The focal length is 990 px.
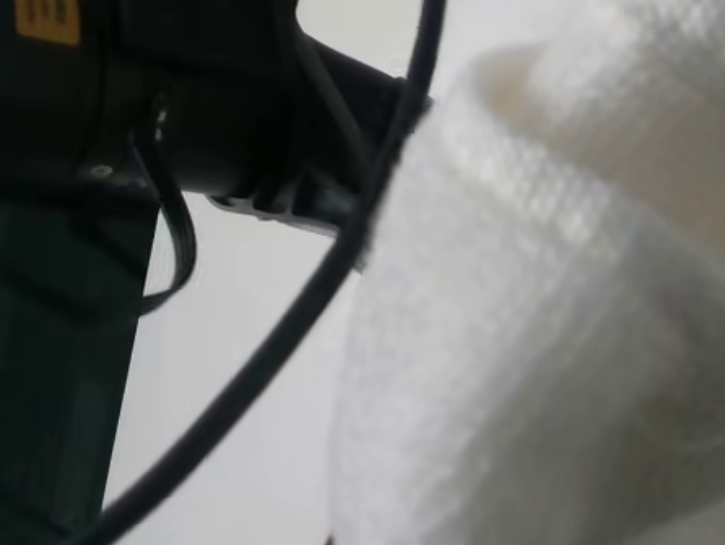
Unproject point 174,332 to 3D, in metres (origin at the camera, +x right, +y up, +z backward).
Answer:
(-0.109, -0.035, -0.587)

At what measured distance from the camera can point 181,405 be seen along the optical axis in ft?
1.88

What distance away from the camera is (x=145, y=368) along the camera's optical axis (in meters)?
0.62

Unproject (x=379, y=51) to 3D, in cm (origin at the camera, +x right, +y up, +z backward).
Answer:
(0.8, 9.7, -43.4)

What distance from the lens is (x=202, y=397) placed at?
55.3 cm

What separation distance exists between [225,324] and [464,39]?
8.69 inches

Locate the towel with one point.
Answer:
(576, 363)

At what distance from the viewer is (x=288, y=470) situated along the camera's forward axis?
0.47 m

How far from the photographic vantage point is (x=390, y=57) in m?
0.43

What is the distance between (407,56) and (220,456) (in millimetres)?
238

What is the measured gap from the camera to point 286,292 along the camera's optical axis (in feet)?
1.60

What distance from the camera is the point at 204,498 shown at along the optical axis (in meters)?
0.54

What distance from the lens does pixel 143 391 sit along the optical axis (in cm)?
61.6
